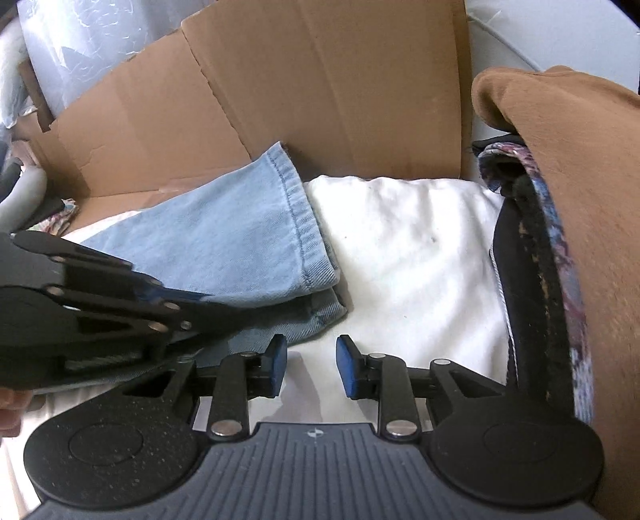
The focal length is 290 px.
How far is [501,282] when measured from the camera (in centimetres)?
14.1

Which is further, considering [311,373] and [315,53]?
[315,53]

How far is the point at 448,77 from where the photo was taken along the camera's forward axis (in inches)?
6.79

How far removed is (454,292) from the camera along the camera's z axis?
15.8cm

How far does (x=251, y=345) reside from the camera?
165 mm

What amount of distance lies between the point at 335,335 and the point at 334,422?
1.98 inches

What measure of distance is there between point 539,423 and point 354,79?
0.246 meters

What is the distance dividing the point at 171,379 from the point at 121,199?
0.542 metres

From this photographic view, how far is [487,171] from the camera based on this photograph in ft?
0.461

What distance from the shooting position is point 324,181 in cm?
25.8

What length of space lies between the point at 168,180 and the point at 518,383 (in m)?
0.483

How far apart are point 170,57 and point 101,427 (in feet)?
1.147

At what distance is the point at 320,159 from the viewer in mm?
280

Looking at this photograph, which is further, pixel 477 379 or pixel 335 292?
pixel 335 292

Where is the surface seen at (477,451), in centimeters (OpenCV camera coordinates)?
(3.2, 3.6, 4.5)

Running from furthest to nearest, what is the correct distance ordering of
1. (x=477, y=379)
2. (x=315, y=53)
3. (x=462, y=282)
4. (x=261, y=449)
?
(x=315, y=53) > (x=462, y=282) > (x=477, y=379) > (x=261, y=449)

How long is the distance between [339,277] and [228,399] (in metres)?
0.116

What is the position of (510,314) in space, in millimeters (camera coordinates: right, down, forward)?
(99, 21, 128)

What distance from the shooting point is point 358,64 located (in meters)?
0.187

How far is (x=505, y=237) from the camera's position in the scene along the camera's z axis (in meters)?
0.149

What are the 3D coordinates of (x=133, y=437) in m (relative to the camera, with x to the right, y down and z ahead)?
(-0.040, 0.035, 0.046)

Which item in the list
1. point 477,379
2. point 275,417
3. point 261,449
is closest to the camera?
point 261,449

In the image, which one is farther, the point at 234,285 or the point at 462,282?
the point at 234,285
